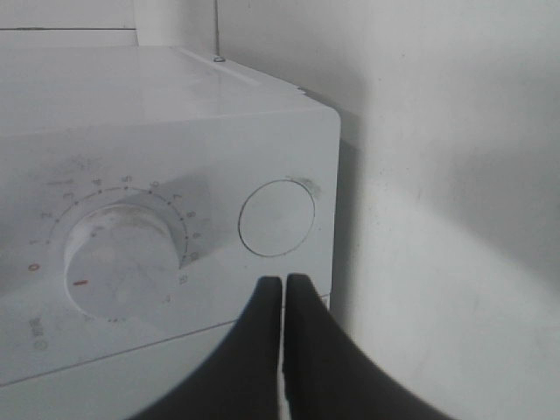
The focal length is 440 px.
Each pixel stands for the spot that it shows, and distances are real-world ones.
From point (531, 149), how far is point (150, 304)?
5.29 inches

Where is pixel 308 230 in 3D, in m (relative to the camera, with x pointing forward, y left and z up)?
(0.199, -0.013, -0.017)

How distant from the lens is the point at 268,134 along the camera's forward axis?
176mm

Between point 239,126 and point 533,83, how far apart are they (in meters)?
0.098

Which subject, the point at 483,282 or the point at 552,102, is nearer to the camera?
the point at 552,102

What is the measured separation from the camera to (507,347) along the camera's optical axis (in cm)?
14.2

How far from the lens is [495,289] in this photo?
14.3cm

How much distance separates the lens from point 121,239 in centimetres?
14.7

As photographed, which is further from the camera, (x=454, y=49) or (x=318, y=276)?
(x=318, y=276)

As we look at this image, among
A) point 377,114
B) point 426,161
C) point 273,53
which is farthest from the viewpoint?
point 273,53

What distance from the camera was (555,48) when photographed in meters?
0.114

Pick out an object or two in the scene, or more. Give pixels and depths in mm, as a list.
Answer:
- round button (276,220): 190 mm

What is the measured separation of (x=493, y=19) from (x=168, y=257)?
0.426 ft

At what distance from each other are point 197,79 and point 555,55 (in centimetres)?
17.8

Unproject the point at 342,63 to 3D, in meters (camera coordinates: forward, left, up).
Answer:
(0.210, -0.030, 0.062)

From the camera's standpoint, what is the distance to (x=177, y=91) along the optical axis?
0.208 meters

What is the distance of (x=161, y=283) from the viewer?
159 mm

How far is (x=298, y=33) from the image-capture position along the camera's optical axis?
0.819ft
